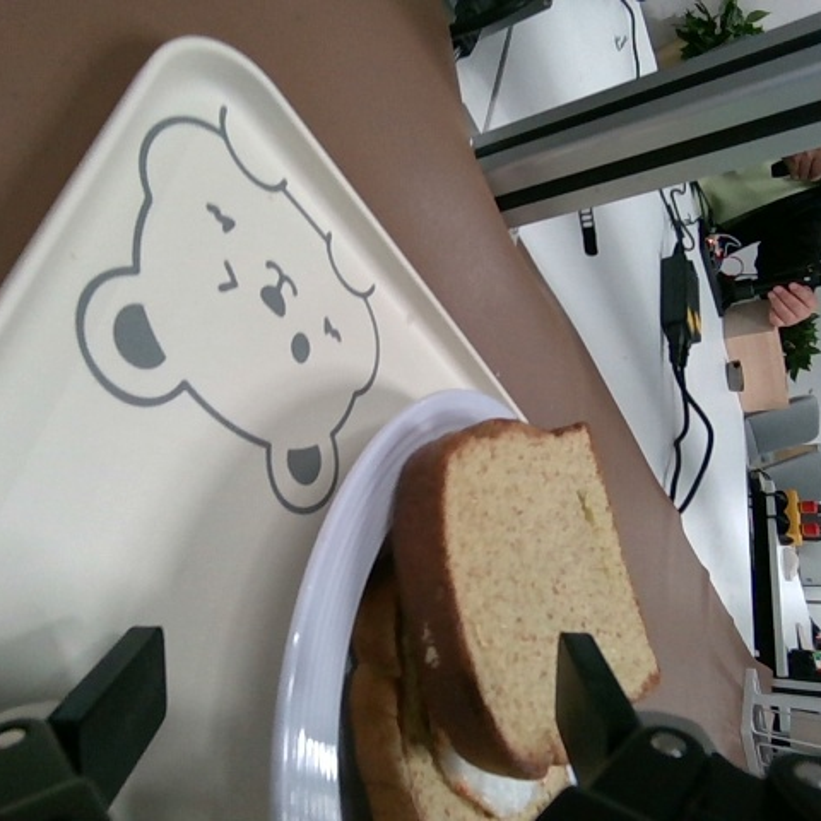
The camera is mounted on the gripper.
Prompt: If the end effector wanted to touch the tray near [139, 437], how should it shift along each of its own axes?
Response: left: 0.056 m, up: 0.057 m, forward: 0.006 m

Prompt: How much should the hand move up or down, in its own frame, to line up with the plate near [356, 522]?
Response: up: 0.031 m

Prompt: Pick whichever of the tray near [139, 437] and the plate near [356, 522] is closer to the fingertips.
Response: plate

